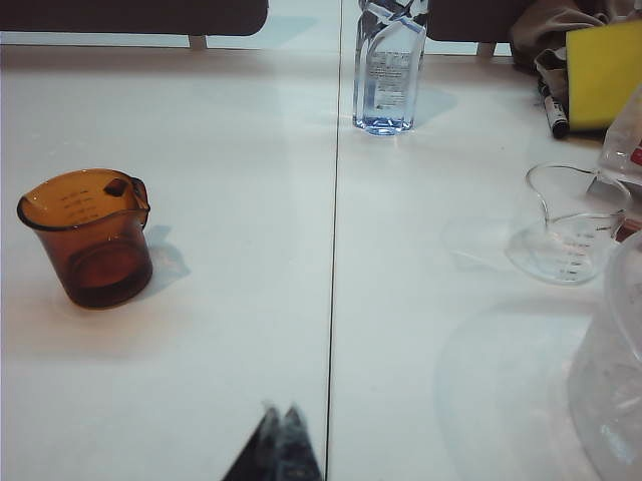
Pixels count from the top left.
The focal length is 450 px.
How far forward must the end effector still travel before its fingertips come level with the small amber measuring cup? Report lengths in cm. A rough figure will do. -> 14 centimetres
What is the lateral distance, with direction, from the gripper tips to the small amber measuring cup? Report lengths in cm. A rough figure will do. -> 12 centimetres to the left
